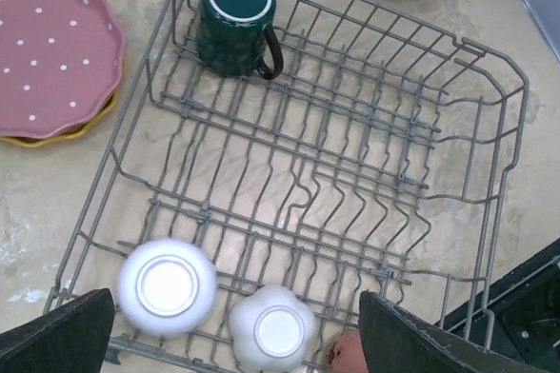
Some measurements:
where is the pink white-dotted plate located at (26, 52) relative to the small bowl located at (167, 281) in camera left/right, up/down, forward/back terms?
Left by 16.5 cm / up by 24.5 cm / forward by 4.3 cm
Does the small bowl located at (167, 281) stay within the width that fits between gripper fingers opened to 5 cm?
No
